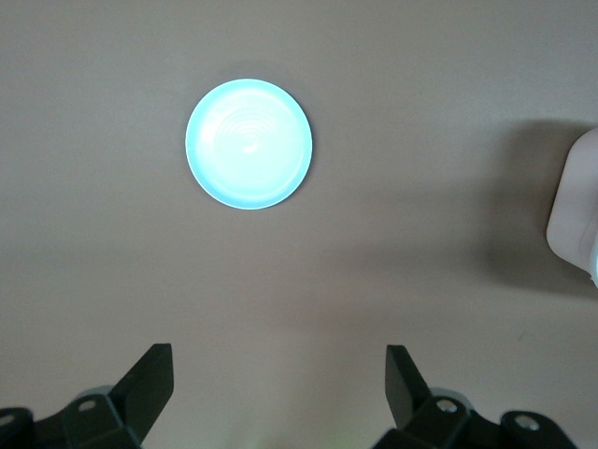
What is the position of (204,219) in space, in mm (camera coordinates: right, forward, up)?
(-155, 576, 15)

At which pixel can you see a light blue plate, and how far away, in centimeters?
(249, 142), 54.1 centimeters

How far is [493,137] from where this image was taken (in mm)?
529

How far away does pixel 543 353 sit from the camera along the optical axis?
1.947 feet

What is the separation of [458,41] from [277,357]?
1.841 feet

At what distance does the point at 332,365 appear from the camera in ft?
2.023

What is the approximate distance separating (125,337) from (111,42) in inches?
18.65

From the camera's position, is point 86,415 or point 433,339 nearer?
point 86,415

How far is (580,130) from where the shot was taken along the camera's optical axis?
1.708 ft

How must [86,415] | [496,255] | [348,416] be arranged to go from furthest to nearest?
[348,416]
[496,255]
[86,415]

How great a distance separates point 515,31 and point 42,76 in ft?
2.272

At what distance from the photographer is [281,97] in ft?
1.700

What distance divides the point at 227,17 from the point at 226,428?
0.680 metres

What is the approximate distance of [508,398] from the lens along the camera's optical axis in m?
0.613

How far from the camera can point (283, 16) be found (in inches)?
20.06

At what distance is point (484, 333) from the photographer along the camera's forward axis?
0.592 metres

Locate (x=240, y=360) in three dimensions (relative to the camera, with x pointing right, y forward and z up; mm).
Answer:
(-106, 624, -228)

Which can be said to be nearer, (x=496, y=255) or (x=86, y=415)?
(x=86, y=415)
